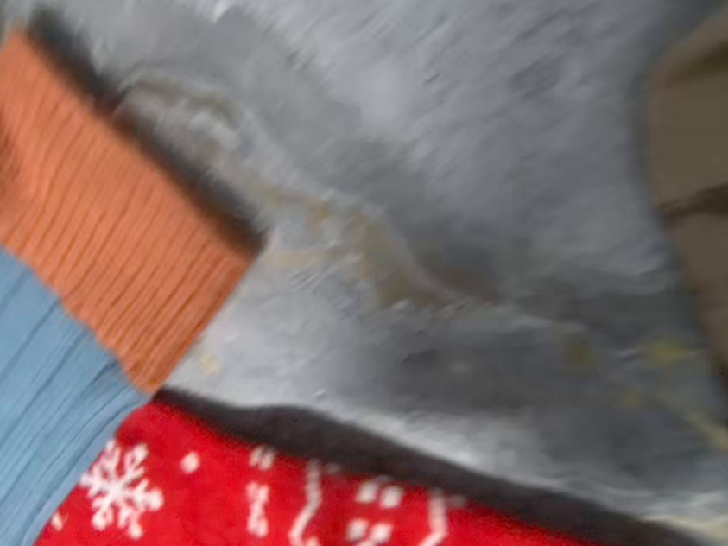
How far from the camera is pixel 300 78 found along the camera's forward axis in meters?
0.119

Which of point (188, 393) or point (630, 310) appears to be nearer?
point (630, 310)

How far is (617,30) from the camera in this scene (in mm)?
105

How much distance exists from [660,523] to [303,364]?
7.9cm

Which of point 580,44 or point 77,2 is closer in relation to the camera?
point 580,44

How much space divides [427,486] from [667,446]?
0.159 feet

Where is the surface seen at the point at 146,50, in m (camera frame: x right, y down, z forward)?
(-0.047, -0.044, 0.125)

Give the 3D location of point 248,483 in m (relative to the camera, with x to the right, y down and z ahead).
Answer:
(-0.027, 0.044, 0.128)

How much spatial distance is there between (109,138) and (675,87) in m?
0.109

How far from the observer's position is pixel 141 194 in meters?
0.124

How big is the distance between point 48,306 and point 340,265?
0.233 feet

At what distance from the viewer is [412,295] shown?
120 millimetres

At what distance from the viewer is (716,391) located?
111 millimetres

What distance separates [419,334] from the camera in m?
0.121

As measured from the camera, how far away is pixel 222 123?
0.124 metres

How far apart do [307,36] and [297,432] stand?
79 mm

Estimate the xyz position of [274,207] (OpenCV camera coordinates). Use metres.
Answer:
(-0.020, -0.013, 0.124)

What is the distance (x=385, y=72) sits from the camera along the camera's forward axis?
0.115 meters

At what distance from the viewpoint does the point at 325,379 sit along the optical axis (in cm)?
12.7

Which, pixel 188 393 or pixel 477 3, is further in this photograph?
pixel 188 393

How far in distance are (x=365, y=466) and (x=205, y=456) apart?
0.037 m
